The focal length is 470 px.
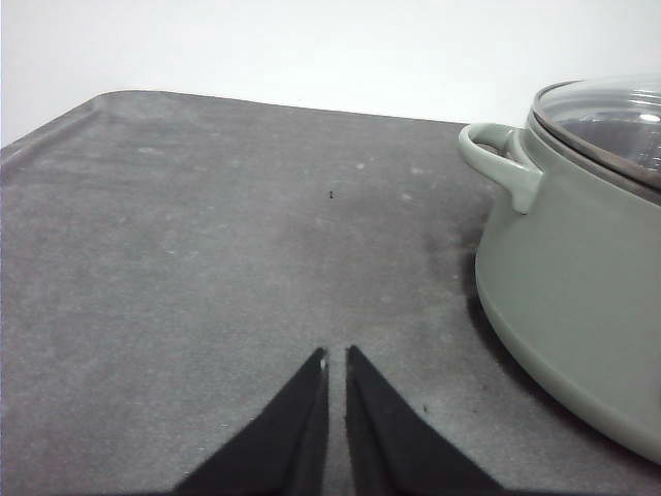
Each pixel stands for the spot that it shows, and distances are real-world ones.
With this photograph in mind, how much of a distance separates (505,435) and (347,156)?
392 mm

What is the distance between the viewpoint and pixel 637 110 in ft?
1.090

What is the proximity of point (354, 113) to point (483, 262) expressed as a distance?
0.480 meters

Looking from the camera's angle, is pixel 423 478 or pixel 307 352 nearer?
pixel 423 478

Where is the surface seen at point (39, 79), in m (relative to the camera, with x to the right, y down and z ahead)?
(-0.459, -0.254, 0.710)

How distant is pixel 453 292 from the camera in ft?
1.157

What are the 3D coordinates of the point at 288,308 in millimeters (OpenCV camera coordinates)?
(-38, 42, 321)

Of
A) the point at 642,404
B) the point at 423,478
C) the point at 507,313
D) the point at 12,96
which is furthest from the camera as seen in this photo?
the point at 12,96

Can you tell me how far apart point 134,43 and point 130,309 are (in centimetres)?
52.7

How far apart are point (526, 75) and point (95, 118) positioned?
0.594m

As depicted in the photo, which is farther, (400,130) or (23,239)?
(400,130)

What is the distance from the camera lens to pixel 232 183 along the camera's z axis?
18.81 inches

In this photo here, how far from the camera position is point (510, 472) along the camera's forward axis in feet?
0.758

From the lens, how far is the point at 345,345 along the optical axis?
296mm

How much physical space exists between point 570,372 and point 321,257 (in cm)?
20.1

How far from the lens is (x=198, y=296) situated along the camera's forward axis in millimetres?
323

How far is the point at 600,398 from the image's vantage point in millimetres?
225

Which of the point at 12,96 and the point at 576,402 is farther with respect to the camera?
the point at 12,96

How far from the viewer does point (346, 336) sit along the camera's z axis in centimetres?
30.2

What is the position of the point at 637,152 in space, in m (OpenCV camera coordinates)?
(0.210, -0.068, 0.337)

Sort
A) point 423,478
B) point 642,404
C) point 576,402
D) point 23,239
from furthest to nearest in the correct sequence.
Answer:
1. point 23,239
2. point 576,402
3. point 642,404
4. point 423,478

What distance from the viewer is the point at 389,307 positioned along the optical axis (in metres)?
0.331

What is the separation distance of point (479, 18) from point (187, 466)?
65.1 centimetres
